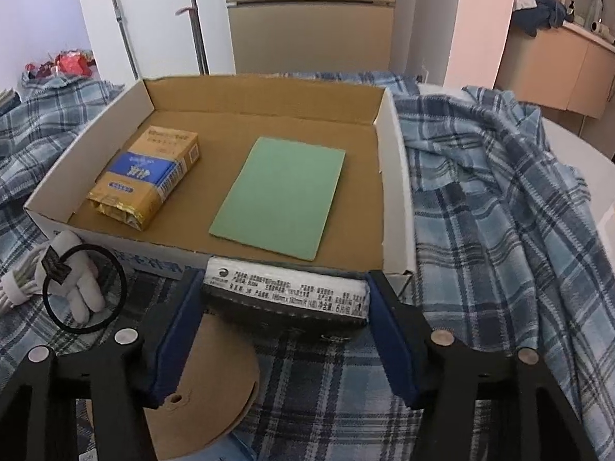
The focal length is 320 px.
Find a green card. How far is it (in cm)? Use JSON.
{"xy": [277, 205], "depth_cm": 21.0}
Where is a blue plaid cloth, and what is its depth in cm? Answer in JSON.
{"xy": [515, 268], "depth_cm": 15.7}
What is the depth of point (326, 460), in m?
0.10
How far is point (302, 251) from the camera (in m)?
0.19
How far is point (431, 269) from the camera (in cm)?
17.6
